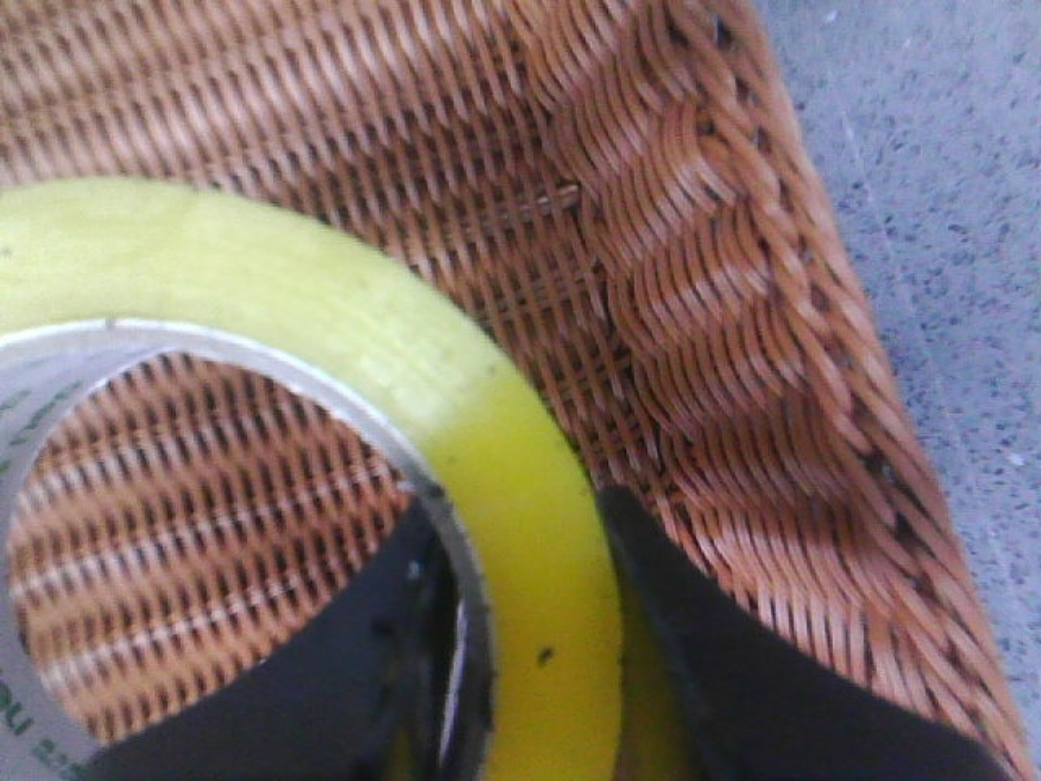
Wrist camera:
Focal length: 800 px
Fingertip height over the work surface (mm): 93
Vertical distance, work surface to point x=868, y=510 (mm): 60
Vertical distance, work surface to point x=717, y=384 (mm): 34
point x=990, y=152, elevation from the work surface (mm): 0
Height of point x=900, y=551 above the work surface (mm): 63
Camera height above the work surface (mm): 210
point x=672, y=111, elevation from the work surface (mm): 47
